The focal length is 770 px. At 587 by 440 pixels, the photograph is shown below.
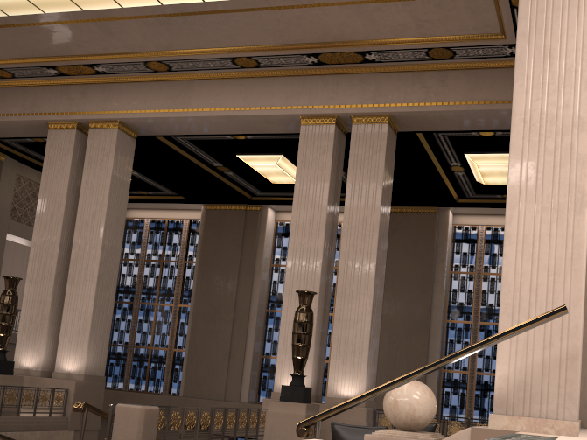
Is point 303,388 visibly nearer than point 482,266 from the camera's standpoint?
Yes

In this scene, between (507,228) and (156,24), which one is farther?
(156,24)

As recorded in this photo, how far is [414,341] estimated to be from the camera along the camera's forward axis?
65.5 feet

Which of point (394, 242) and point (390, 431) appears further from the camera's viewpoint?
point (394, 242)

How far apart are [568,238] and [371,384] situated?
7.80 metres

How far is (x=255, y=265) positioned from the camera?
22215 mm

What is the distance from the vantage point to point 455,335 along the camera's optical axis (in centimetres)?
2025

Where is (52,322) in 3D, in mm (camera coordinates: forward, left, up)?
(16177, 4941, -2123)

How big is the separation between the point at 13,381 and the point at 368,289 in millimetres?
6810

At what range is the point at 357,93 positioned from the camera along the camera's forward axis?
14.6 m

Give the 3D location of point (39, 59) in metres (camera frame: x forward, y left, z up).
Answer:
(16.32, 5.08, 3.21)

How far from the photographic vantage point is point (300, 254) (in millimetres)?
14415

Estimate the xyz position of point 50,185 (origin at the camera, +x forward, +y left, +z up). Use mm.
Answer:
(16823, 5106, 693)

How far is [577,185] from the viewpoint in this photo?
661cm

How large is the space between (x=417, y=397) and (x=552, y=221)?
1972 millimetres

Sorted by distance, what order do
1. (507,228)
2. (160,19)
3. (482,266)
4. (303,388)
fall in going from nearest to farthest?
(507,228) < (303,388) < (160,19) < (482,266)

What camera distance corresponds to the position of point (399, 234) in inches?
819

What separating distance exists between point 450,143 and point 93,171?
744cm

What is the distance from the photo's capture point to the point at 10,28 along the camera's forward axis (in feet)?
49.6

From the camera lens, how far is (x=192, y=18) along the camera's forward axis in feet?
45.3

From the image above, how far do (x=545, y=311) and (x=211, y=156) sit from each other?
13254 millimetres

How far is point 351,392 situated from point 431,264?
299 inches

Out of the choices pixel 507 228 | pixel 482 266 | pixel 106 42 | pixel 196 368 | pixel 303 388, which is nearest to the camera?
pixel 507 228
